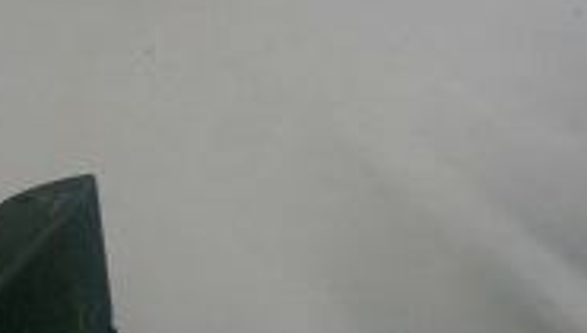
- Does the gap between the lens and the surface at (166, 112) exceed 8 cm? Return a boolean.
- true
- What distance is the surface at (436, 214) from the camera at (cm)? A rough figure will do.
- Looks like 15 cm.
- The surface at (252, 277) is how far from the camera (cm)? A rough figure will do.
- I'd say 15 cm.
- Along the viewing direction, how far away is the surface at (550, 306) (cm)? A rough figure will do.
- 13 cm.
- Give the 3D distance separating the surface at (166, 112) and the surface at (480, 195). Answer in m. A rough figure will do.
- Close to 0.09 m.
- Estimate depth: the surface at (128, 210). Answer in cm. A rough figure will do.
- Approximately 17 cm.
